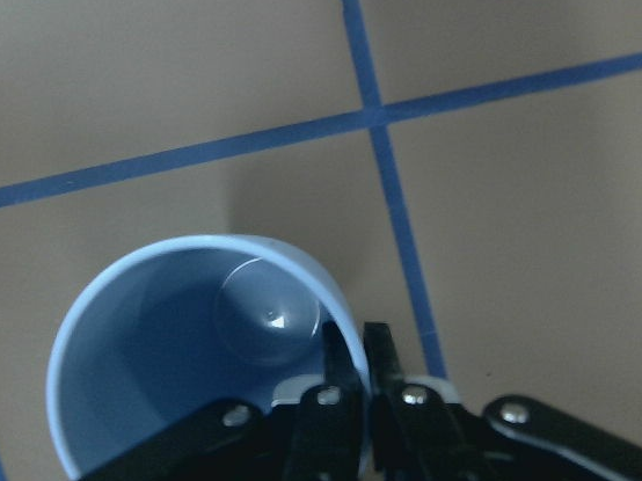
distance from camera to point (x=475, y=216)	0.257 m
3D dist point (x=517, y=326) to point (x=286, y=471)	0.198 m
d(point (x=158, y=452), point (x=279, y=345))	0.133 m
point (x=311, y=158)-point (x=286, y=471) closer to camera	Point (x=286, y=471)
